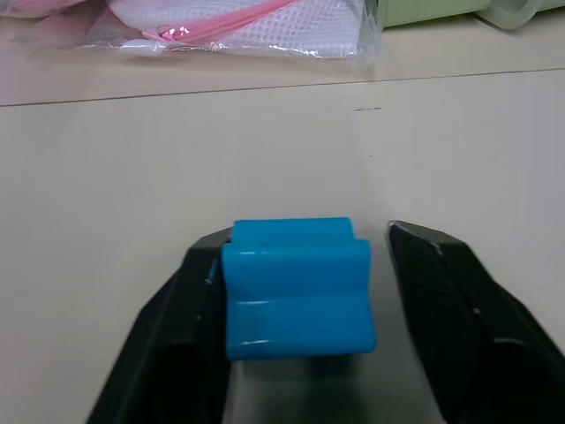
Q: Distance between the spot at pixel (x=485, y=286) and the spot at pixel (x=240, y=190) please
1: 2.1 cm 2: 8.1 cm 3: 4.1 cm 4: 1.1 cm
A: 2: 8.1 cm
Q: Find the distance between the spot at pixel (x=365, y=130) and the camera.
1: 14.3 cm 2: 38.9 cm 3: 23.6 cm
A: 1: 14.3 cm
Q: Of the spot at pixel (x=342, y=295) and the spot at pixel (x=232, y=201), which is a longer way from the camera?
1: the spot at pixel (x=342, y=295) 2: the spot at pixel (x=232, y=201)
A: 2: the spot at pixel (x=232, y=201)
